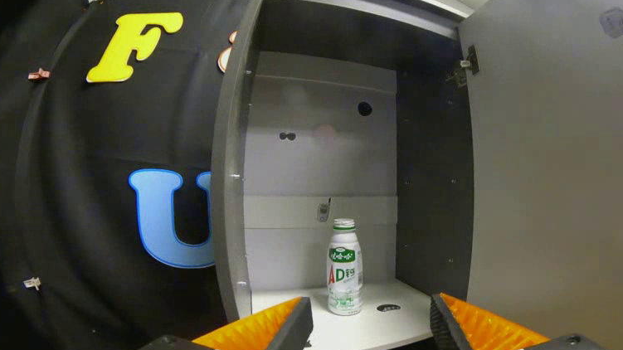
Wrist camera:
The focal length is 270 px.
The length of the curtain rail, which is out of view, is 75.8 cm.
- Please identify which of the white bottle near 344,269 and point 541,26 is nearest the camera.
- Going with point 541,26.
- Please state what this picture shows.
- The picture shows an open grey cabinet with a white and green bottle standing inside it, viewed from above a pair of orange gripper fingers.
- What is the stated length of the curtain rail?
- 75.8 cm
- is the point near 356,332 closer than 90 centimeters to the camera
(Y/N)
- Y
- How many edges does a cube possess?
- Twelve edges
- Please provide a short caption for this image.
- Gripper facing a bottle in an open cabinet
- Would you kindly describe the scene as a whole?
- An open cabinet with a grey interior holds a single bottle, and its door is swung out to the right. To the left hangs dark fabric bearing large yellow and blue letters. Two orange and black gripper fingers extend into view along the lower edge.
